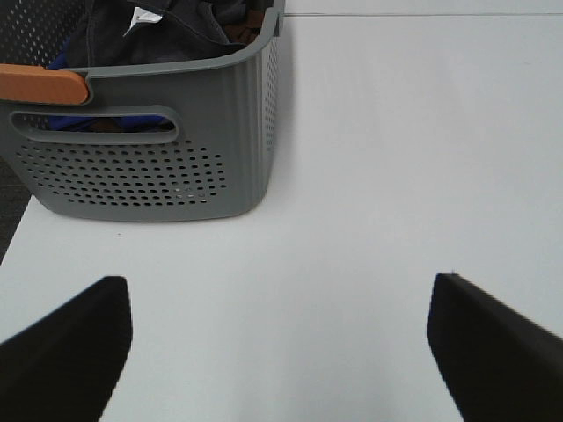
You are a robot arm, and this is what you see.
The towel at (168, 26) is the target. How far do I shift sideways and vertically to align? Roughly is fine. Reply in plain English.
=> I'd say 10 cm left and 7 cm up.
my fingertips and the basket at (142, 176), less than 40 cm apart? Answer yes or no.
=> yes
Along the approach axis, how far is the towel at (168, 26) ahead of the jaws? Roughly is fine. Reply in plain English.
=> Something like 36 cm.
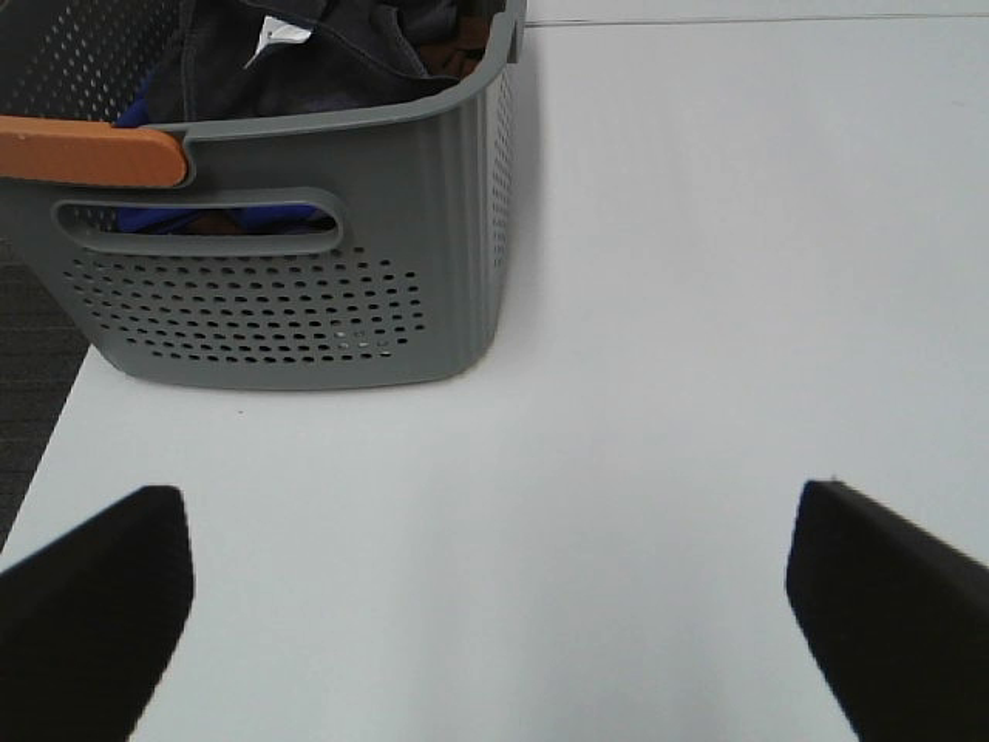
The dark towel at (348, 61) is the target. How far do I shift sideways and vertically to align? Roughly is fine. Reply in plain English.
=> I'd say 8 cm left and 6 cm up.
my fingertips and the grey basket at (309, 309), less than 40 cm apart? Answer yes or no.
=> yes
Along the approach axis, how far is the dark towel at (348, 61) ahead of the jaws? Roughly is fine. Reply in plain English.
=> Something like 36 cm.
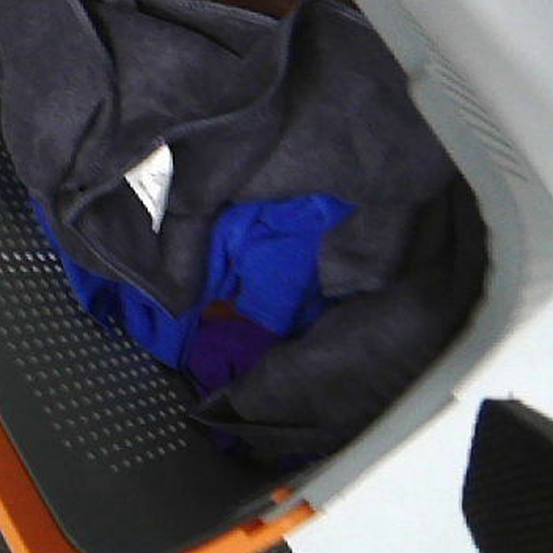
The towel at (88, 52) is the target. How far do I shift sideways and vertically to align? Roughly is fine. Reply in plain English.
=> I'd say 4 cm left and 2 cm up.
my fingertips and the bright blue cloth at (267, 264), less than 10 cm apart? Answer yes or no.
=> no
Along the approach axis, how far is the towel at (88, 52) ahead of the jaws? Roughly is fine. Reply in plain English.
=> Something like 35 cm.
